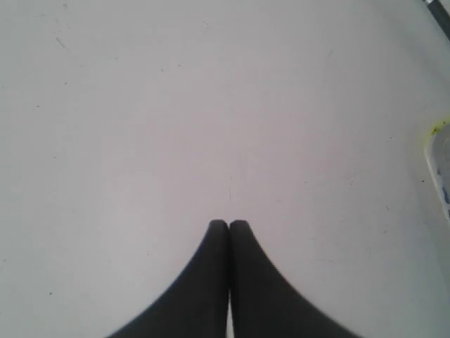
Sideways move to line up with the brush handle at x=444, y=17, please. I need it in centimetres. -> right 18.3 cm
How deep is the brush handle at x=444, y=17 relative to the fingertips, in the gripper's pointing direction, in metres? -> 0.213 m
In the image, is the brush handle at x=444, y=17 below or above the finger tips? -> above
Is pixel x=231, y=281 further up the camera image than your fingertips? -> no
